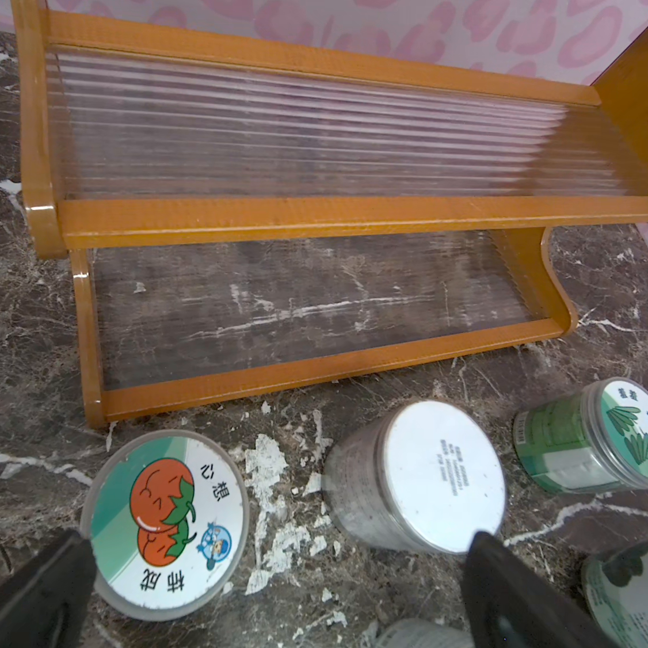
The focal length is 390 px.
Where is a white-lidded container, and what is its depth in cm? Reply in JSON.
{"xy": [412, 477], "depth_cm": 22.6}
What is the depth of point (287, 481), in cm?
30.3
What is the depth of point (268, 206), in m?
0.200
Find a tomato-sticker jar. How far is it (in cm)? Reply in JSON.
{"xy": [167, 506], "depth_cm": 19.7}
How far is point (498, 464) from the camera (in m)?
0.246
